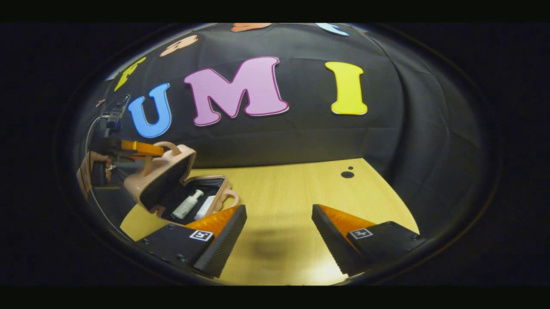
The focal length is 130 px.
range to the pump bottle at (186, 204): 367 millimeters
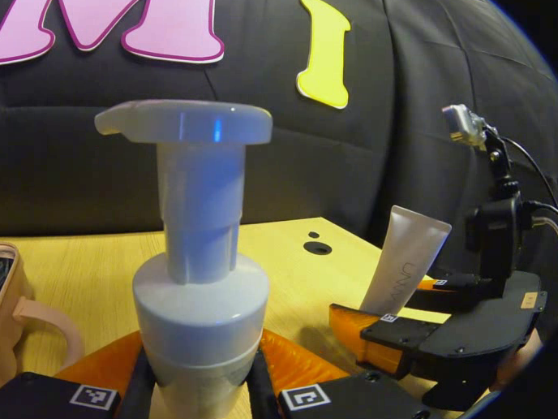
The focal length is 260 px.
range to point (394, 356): 153 millimeters
